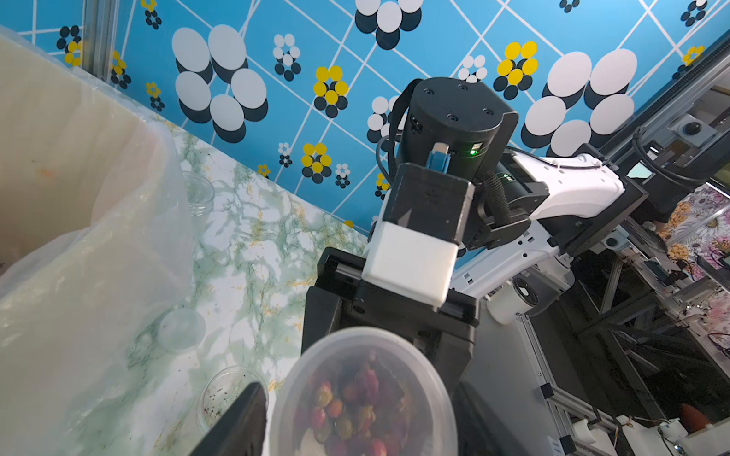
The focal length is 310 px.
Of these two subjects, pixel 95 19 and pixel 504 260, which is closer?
pixel 504 260

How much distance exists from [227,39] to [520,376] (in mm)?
1005

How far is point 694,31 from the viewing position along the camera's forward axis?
0.575 m

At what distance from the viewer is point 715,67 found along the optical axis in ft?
1.891

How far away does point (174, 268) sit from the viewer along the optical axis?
0.740ft

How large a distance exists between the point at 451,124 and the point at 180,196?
208mm

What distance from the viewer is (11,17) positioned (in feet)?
1.495

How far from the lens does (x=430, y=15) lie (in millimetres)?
584

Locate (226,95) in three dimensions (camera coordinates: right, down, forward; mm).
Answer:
(-314, -283, 685)

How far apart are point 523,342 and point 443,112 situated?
944 millimetres

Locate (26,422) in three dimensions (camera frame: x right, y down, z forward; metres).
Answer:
(-0.161, 0.086, 0.142)

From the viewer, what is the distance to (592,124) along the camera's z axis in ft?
2.235

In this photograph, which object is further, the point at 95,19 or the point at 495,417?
the point at 95,19

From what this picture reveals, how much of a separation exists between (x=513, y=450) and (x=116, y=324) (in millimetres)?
209

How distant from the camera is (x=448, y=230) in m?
0.118

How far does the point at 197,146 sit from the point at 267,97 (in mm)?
184

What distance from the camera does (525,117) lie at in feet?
2.231

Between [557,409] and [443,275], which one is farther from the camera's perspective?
[557,409]

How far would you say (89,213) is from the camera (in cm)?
29.1

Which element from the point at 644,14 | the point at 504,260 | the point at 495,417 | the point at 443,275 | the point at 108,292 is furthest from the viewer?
the point at 644,14

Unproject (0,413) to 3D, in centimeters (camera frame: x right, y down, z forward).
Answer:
(-16.0, 7.6, 13.1)

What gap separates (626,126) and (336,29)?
63.0 cm

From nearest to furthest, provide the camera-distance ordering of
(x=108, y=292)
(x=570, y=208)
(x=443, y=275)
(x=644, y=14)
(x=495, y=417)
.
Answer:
(x=495, y=417) < (x=443, y=275) < (x=108, y=292) < (x=570, y=208) < (x=644, y=14)
